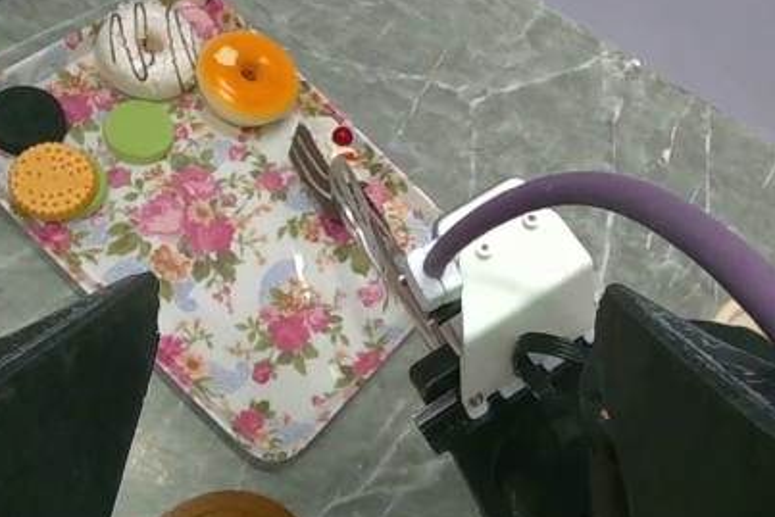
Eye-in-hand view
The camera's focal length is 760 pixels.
After a vertical cut through the gripper's center, which piece, right or left, should I keep to hold on to the orange doughnut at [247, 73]?
A: left
B: right

A

In an image editor, if I drag the gripper horizontally until it overlaps the orange doughnut, which direction, left or right, do I drag?
A: left
B: right

A

